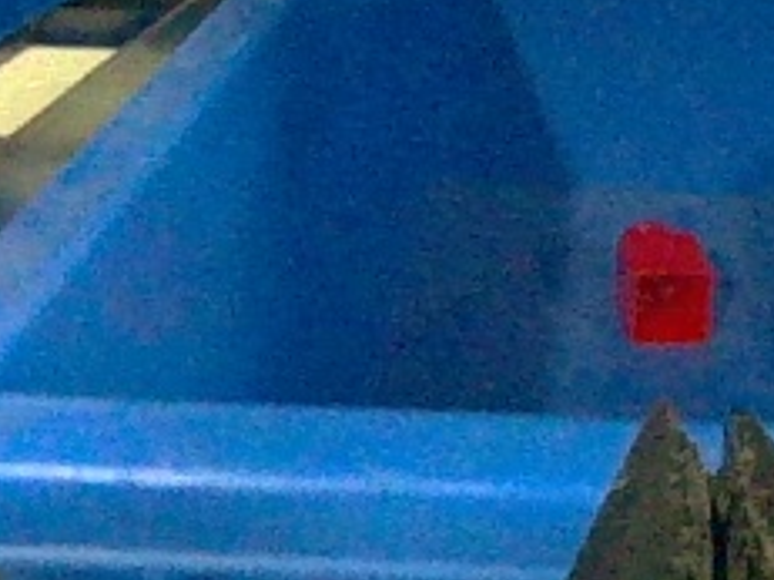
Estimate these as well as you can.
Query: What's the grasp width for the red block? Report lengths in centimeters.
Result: 4.2
